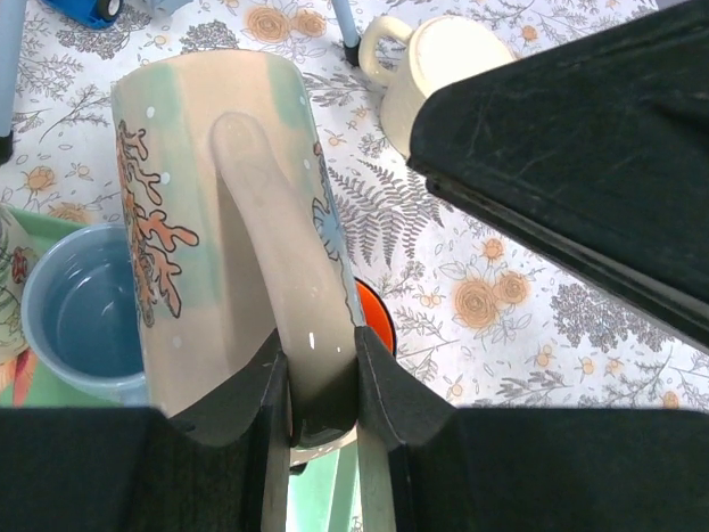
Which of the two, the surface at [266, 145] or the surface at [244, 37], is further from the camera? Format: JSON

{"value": "surface at [244, 37]"}

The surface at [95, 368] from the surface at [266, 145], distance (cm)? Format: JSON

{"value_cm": 24.6}

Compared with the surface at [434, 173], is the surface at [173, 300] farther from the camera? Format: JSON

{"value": true}

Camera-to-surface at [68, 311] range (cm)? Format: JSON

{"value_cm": 32.2}

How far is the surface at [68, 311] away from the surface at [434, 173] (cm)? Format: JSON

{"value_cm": 32.1}

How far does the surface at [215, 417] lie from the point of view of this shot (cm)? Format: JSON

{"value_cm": 7.7}

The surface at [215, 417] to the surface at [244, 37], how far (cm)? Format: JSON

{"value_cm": 43.1}

